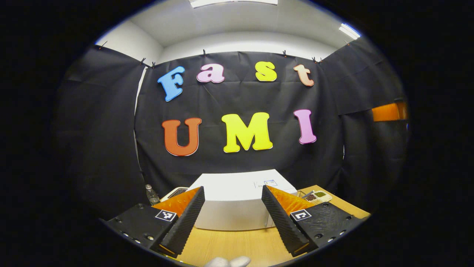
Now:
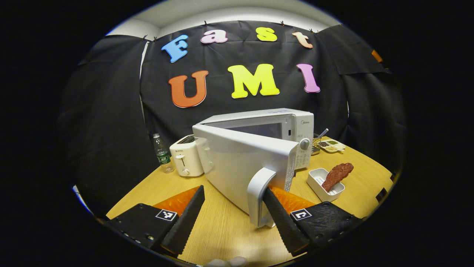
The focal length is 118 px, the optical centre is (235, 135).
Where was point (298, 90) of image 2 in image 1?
[293, 142]
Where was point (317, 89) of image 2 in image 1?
[313, 139]
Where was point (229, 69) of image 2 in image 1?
[222, 118]
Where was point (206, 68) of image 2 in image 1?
[199, 114]
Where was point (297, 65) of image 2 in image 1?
[295, 112]
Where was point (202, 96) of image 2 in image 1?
[194, 146]
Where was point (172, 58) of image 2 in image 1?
[167, 96]
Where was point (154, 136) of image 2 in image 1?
[147, 187]
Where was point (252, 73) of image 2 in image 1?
[246, 124]
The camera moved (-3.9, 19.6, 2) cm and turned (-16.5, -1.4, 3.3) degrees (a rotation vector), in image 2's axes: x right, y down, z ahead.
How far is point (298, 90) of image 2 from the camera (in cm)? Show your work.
Same point in image 1: (293, 142)
Lens distortion: too large to triangulate
Estimated depth ≈ 78.1 cm
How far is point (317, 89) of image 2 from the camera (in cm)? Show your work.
Same point in image 1: (313, 139)
Lens distortion: too large to triangulate
Estimated depth ≈ 76.3 cm
